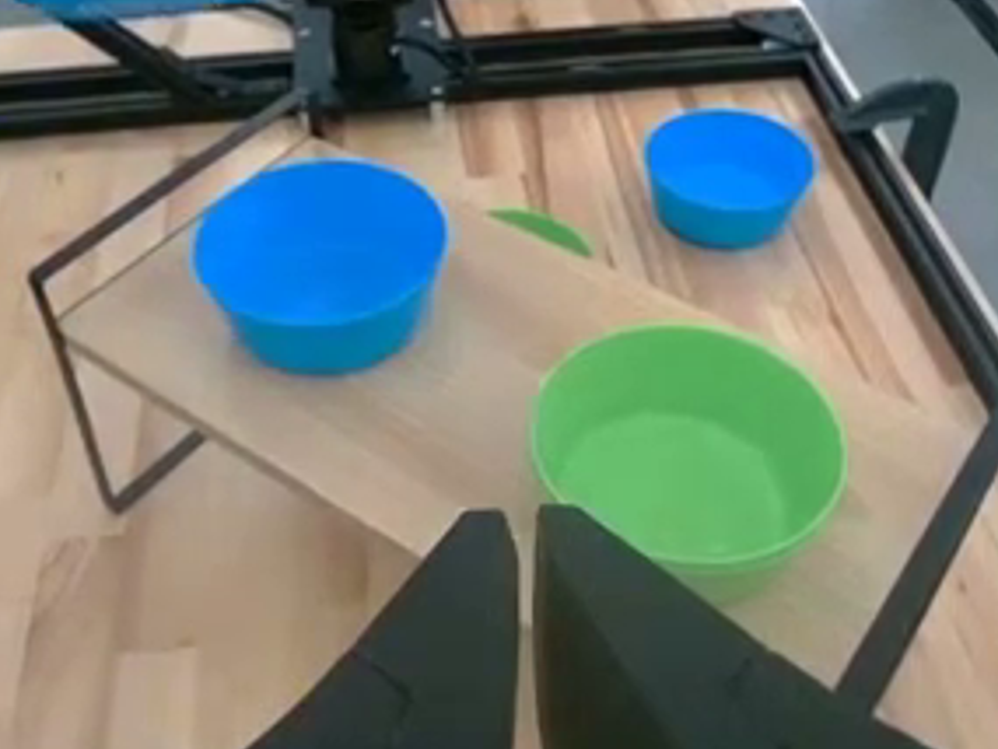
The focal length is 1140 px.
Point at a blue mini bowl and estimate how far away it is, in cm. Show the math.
Location: (726, 155)
Opposite edges: (649, 178), (810, 178)
Apparent size = 810 - 649 = 161 px
True size: about 11.1 cm
Depth = focal length * true size / apparent size = 1140 * 11.1 / 161 = 78.6 cm
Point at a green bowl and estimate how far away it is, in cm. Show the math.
Location: (688, 442)
Opposite edges: (566, 362), (822, 527)
Apparent size = sqrt((822 - 566)^2 + (527 - 362)^2) = 305 px
True size: about 11.7 cm
Depth = focal length * true size / apparent size = 1140 * 11.7 / 305 = 43.7 cm
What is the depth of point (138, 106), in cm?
93.7
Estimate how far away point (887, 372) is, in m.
0.72
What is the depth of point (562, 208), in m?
0.85
